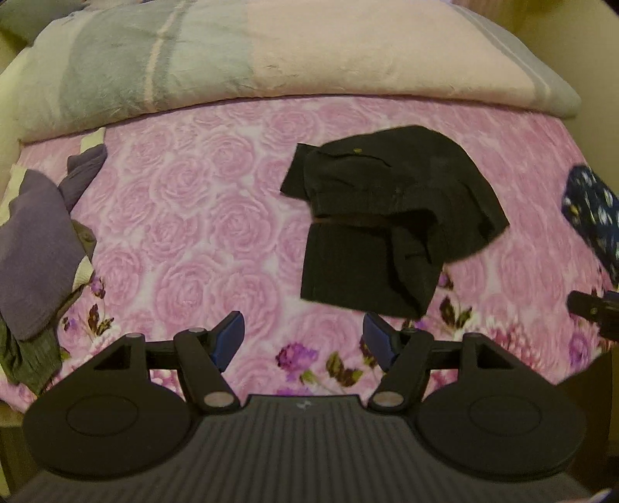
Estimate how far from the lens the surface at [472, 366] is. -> about 69 mm
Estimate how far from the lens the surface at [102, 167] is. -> about 563 mm
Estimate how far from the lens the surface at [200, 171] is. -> about 552 mm
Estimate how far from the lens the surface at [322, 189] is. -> about 484 mm
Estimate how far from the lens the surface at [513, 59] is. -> about 651 mm
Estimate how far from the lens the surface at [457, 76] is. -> about 606 mm
